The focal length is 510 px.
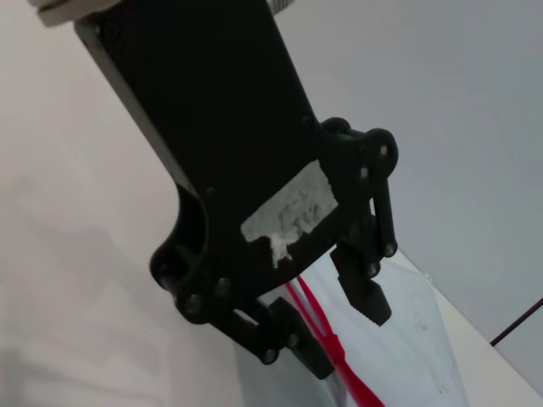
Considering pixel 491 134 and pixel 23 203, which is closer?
pixel 23 203

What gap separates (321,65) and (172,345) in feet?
1.158

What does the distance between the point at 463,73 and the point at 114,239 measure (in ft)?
1.043

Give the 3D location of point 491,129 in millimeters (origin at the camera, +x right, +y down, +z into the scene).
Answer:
(180, -63, 434)

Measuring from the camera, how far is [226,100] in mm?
133

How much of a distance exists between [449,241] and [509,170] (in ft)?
0.282

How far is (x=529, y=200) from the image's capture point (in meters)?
0.422

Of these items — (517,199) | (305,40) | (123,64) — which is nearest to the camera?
(123,64)

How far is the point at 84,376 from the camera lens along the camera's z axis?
0.289 m

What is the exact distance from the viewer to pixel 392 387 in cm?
37.8

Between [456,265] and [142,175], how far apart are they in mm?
294

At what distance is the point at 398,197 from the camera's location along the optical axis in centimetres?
51.0

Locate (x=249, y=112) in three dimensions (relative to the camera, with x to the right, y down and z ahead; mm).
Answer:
(-7, -25, 136)

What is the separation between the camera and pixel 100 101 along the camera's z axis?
0.489 metres

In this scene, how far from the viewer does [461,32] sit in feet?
1.444

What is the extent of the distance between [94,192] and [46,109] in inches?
4.08

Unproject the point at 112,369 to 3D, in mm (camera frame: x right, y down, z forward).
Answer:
(-95, 95, 300)

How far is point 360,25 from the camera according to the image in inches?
20.24

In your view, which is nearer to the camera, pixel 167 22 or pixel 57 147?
pixel 167 22

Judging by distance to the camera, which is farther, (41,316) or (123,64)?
(41,316)

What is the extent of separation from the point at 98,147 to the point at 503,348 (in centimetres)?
39.5

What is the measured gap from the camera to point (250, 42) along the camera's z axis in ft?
0.429

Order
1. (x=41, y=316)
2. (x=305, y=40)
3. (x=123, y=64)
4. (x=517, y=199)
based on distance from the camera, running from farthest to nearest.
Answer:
(x=305, y=40) → (x=517, y=199) → (x=41, y=316) → (x=123, y=64)
